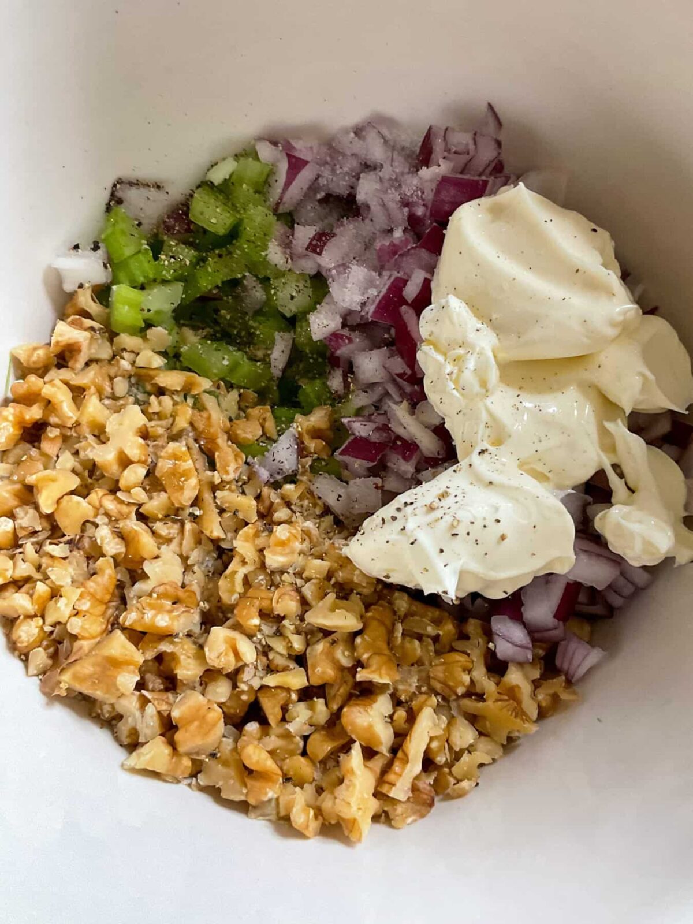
1. The chopped walnut @ 355,796 and the diced red onion @ 286,175: which of them is farther from the lens?
The diced red onion.
2. How much distance separates the camera from the green celery piece @ 226,364?
0.253 m.
3. Estimate the distance from the camera to pixel 202,156.
0.253 m.
4. Please tell me the depth of pixel 365,335 as seen from the camera.
0.251 m.
5. distance the green celery piece @ 226,364 and the chopped walnut @ 355,796
0.093 m.
